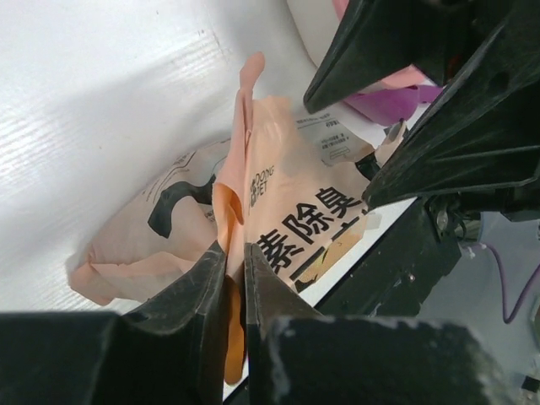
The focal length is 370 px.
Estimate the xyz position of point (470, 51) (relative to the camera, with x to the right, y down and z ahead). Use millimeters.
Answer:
(112, -84, 209)

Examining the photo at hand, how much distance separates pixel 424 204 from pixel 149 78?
0.415 metres

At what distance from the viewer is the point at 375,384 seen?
3.0 cm

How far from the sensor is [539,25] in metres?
0.128

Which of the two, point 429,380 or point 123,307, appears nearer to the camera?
point 429,380

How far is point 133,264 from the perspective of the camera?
0.223 m

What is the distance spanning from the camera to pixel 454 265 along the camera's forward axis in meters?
0.584

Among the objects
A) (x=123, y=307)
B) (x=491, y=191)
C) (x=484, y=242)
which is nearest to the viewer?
(x=123, y=307)

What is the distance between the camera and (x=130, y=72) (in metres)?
0.285

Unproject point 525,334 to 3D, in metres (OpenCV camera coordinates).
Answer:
(0.518, 0.268, 0.759)

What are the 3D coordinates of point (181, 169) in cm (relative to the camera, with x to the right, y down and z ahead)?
(-6.7, -2.5, 27.3)

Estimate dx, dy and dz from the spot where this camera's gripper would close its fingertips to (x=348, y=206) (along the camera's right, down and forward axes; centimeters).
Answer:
(5.7, -1.6, 6.6)

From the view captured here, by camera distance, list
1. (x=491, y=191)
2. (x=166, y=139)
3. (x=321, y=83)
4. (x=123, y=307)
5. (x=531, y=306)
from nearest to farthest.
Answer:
(x=321, y=83)
(x=123, y=307)
(x=166, y=139)
(x=491, y=191)
(x=531, y=306)

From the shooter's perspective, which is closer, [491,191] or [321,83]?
[321,83]

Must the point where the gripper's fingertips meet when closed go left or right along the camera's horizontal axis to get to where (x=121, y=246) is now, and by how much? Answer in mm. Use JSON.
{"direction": "left", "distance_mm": 89}

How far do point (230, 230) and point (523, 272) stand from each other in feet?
2.666

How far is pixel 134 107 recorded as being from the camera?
0.940ft

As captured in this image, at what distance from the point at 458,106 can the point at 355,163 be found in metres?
0.088

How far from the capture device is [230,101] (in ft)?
1.116

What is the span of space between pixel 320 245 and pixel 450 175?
7.5 centimetres

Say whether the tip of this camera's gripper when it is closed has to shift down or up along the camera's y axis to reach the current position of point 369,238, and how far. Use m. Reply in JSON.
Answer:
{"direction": "down", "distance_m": 0.027}

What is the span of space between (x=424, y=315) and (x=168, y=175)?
1.434ft

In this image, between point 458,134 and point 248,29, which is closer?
point 458,134

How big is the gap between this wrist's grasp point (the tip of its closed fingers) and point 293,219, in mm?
63

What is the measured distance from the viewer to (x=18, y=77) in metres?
0.239

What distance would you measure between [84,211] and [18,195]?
44mm

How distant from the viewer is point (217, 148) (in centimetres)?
28.6
